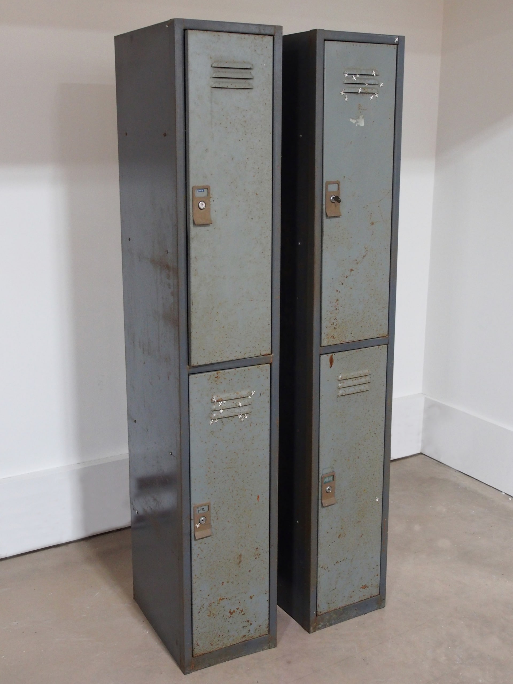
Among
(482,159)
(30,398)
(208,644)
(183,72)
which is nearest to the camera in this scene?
(183,72)

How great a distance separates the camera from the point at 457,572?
323 centimetres

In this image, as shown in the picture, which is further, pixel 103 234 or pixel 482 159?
pixel 482 159

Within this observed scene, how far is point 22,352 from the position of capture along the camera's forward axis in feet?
10.5

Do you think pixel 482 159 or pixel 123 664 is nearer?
pixel 123 664

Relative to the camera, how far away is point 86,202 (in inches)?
127

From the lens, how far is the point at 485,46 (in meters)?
3.81

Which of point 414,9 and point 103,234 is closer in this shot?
point 103,234

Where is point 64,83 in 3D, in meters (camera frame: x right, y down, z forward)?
(-0.82, -1.10, 3.07)

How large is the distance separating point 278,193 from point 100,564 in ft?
6.25

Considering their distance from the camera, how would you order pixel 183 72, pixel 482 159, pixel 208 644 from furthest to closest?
pixel 482 159, pixel 208 644, pixel 183 72

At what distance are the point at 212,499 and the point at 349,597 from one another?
0.80 meters

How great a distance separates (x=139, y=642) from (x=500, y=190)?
9.31 feet

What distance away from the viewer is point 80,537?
3455 mm

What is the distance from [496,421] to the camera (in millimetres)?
4008

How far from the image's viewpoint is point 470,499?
3.91 m

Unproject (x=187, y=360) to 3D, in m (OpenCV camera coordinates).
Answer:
(-0.23, 0.06, 2.34)

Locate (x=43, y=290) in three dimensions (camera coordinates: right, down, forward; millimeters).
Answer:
(-950, -228, 3205)

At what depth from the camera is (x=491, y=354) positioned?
4.00 m

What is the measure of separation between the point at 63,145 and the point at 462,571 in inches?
102

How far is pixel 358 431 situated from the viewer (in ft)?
8.96

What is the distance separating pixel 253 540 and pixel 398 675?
70 centimetres

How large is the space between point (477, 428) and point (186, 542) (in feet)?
7.26
